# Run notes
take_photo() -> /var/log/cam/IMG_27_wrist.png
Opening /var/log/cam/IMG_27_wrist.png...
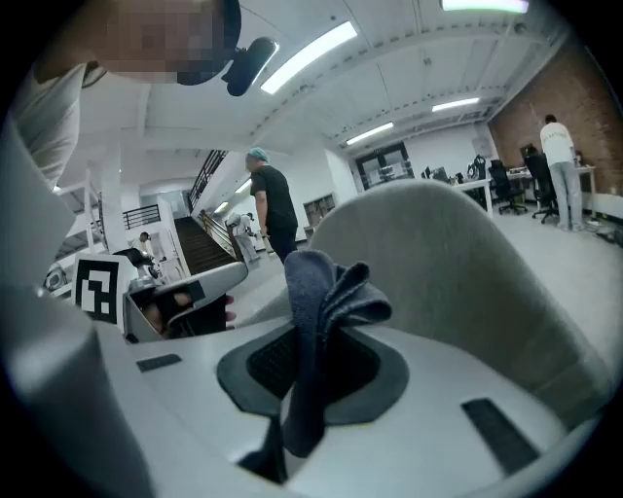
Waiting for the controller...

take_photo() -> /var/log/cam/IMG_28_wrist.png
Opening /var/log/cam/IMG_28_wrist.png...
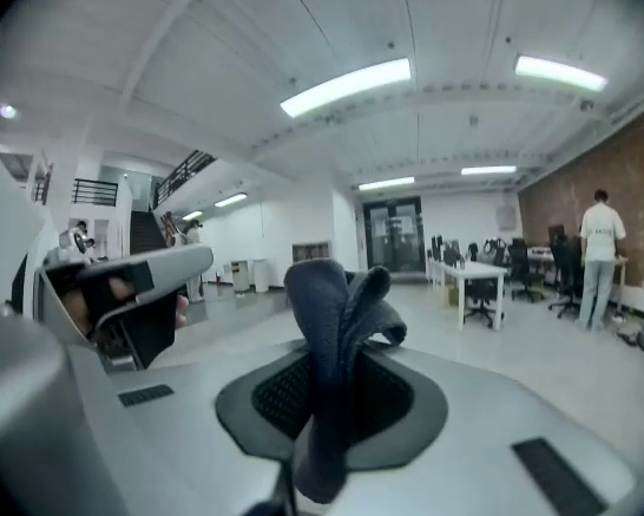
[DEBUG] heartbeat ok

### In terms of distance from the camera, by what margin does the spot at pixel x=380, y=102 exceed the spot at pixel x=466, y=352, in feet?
0.7

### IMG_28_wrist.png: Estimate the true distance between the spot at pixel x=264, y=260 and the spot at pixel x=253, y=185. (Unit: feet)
6.4

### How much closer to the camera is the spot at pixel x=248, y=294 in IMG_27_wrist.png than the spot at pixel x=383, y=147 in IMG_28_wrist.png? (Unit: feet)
1.9

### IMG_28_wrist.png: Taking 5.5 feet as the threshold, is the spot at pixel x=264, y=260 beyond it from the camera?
Yes.

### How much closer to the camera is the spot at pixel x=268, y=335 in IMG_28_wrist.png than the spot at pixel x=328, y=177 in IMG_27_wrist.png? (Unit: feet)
2.8

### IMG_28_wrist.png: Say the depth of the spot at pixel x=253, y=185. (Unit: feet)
13.7

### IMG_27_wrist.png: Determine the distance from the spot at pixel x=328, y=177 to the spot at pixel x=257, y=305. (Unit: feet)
9.6

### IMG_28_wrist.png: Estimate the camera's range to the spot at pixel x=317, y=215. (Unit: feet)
11.6

